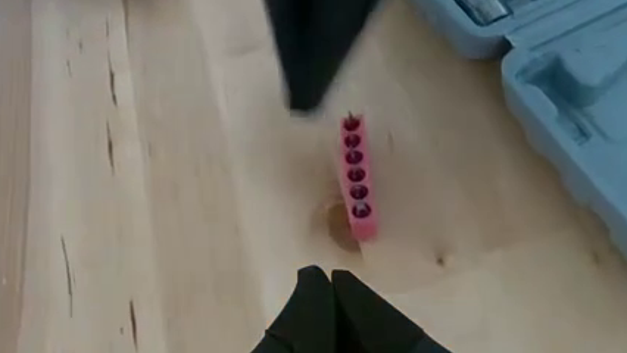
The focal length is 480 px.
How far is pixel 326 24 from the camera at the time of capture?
0.526 ft

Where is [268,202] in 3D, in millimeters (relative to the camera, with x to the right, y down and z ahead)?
(-20, 12, 213)

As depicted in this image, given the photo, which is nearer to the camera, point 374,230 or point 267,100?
point 374,230

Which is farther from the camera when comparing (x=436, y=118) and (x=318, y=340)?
(x=436, y=118)

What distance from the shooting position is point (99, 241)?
215 mm

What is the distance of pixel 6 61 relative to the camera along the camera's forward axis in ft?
0.920

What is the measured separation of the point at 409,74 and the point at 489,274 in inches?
4.07

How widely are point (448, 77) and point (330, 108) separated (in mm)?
58

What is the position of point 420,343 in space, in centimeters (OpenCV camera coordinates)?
(1.6, 2.5, 6.9)

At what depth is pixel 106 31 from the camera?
28.0 centimetres

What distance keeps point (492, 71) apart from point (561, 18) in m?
0.034

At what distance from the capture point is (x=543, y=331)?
0.572ft

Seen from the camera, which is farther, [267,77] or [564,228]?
[267,77]

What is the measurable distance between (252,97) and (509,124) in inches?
4.80

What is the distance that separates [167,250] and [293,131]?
8.1cm

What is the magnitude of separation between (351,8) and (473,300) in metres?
0.116

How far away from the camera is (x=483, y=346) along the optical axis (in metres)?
0.174

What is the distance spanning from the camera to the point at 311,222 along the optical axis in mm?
206

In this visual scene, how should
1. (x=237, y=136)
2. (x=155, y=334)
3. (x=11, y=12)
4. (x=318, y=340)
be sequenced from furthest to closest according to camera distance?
(x=11, y=12), (x=237, y=136), (x=155, y=334), (x=318, y=340)

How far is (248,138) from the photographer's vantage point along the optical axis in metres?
0.231

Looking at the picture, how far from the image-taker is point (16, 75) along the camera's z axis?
27.3 centimetres

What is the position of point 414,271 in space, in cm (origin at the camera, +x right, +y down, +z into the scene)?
(4.0, 3.8, 19.1)

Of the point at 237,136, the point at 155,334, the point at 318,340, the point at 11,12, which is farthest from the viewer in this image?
the point at 11,12
